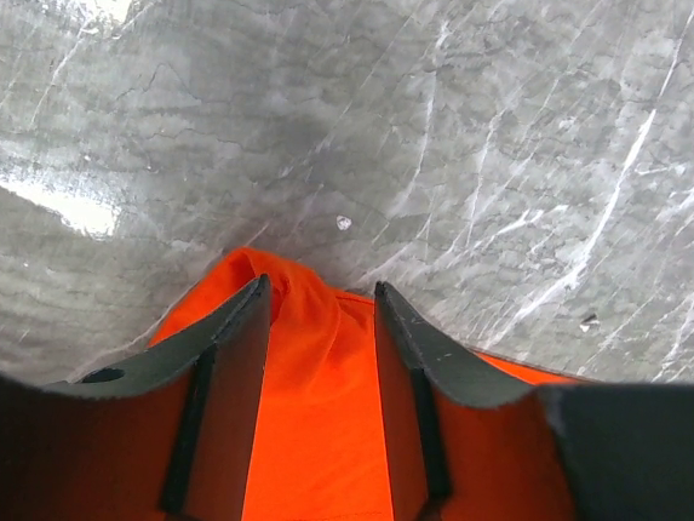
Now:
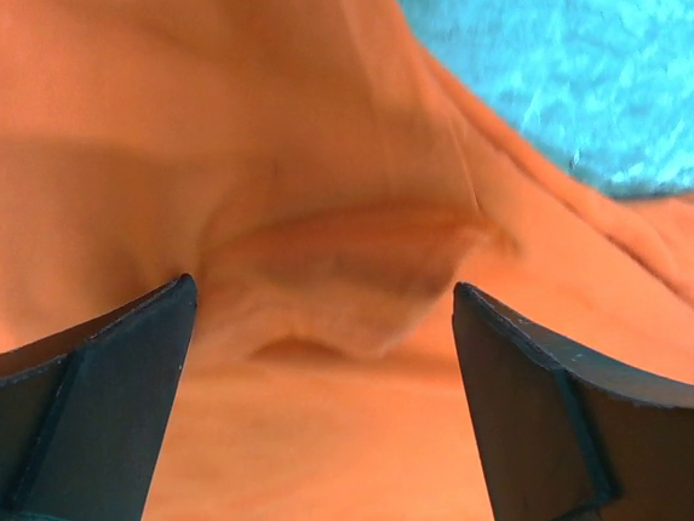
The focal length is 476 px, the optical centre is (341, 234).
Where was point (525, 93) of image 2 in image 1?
hidden
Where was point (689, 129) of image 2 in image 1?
hidden
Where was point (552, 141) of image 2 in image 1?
hidden
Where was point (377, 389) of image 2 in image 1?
out of view
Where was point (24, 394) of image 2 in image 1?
on the gripper
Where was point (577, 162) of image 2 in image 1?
hidden
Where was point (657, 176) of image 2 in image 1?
hidden
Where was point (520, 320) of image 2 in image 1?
on the gripper
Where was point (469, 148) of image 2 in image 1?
hidden
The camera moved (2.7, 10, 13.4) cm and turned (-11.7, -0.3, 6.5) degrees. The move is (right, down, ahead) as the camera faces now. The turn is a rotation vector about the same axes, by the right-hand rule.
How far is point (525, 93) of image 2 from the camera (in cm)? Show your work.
Match in image 1: hidden, so can't triangulate
Estimated depth ~ 17.4 cm
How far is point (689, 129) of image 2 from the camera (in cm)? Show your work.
Match in image 1: hidden, so can't triangulate
Estimated depth ~ 21.7 cm
